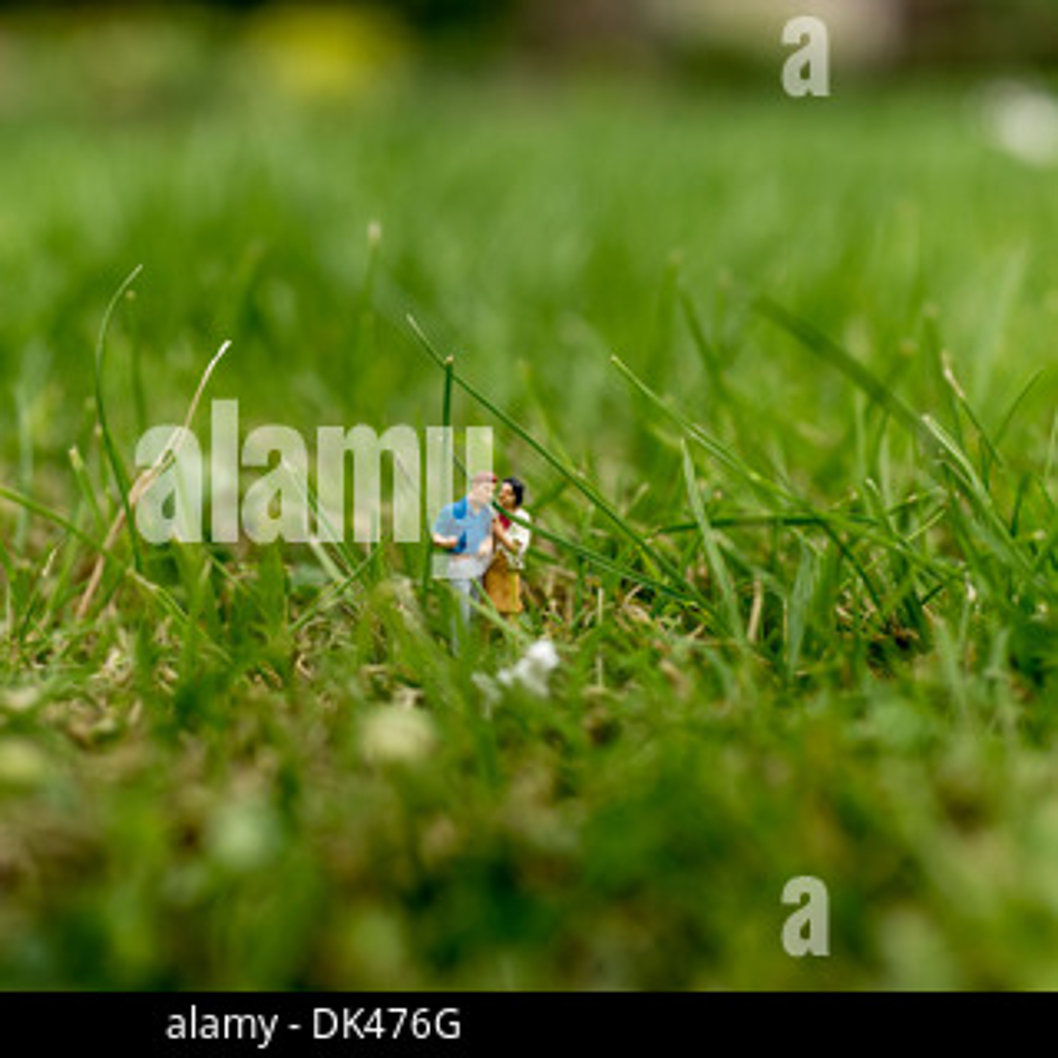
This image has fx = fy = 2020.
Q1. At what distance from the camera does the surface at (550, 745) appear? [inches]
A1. 9

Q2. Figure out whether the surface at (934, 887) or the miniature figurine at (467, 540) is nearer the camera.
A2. surface at (934, 887)

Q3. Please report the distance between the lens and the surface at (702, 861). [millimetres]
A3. 198

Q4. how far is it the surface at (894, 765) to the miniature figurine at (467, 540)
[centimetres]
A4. 6

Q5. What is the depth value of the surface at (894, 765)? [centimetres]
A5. 20

